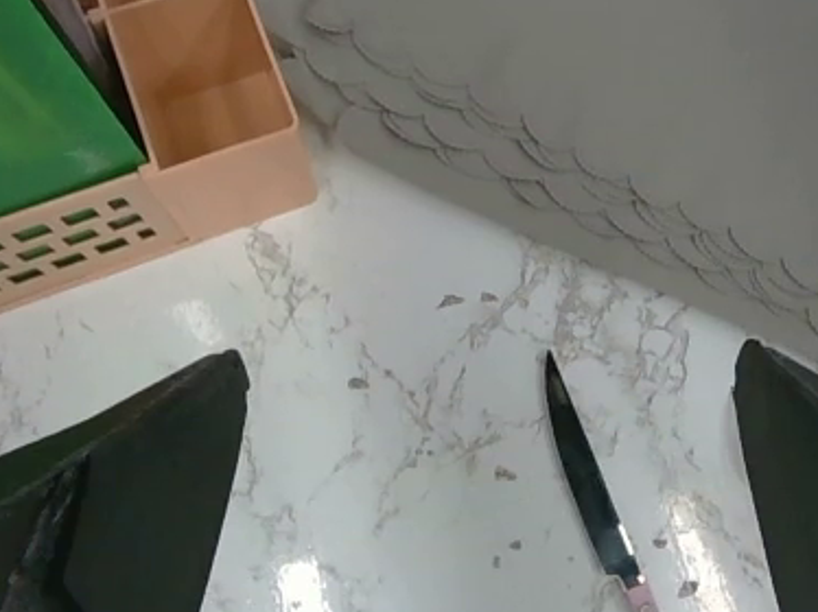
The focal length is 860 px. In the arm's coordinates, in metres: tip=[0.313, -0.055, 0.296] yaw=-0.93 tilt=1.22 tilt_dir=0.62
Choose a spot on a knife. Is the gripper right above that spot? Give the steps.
Knife: pixel (606, 534)
Spot straight below the gripper: (455, 494)
Error right in the picture ≈ 0.073 m
Error up in the picture ≈ -0.019 m
Picture right, in the arm's axes = (cos(yaw), sin(yaw)) = (cos(-0.93), sin(-0.93)) = (0.598, -0.802)
Picture up, in the arm's axes = (-sin(yaw), cos(yaw)) = (0.802, 0.598)
Move = error right * picture right + error up * picture up = 0.073 * (0.598, -0.802) + (-0.019) * (0.802, 0.598) = (0.028, -0.070) m
New position = tip + move = (0.313, -0.055) + (0.028, -0.070) = (0.341, -0.125) m
Distance to move = sqrt(0.028^2 + (-0.070)^2) = 0.075 m
Lined up (within 0.02 m)? 0.075 >= 0.02, so no
